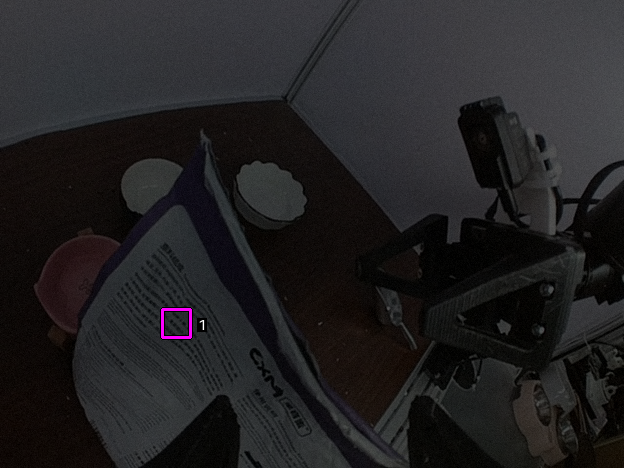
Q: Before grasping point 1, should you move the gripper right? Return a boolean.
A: False
